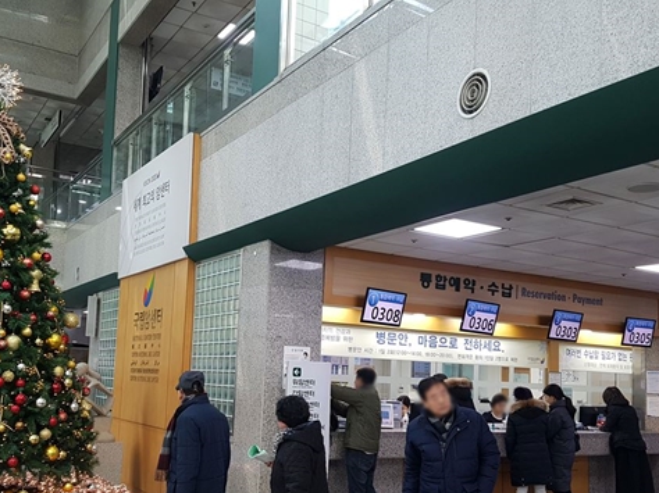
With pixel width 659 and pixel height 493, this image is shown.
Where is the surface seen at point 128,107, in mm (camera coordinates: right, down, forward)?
(-3397, -2342, 12649)

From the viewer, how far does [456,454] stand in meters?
4.05

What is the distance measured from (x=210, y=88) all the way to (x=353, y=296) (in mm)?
2759

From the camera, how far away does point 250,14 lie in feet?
24.5

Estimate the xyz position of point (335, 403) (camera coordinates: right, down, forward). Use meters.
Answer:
(0.06, 1.42, 6.63)

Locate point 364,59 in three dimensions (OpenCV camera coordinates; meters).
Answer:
(0.25, -1.31, 5.24)

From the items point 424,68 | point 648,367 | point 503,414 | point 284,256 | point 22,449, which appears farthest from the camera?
point 648,367

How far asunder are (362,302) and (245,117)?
7.18 feet

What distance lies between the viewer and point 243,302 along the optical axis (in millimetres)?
7026

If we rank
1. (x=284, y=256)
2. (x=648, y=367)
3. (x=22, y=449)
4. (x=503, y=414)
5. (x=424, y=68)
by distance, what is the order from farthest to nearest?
(x=648, y=367), (x=503, y=414), (x=284, y=256), (x=22, y=449), (x=424, y=68)

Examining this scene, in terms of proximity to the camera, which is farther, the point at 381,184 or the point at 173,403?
the point at 173,403

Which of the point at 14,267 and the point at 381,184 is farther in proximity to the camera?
the point at 14,267

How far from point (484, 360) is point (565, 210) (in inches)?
162

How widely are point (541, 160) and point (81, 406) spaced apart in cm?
436

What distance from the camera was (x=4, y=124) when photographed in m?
6.43

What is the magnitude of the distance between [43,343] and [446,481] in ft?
12.3

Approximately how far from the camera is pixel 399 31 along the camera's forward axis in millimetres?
4893

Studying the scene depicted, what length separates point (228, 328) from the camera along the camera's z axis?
7.27m

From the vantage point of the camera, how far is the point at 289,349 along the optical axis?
662 centimetres

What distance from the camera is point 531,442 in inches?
295

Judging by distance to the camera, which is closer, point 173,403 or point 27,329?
point 27,329

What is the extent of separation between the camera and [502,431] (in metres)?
8.04

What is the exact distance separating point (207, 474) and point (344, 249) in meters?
3.44
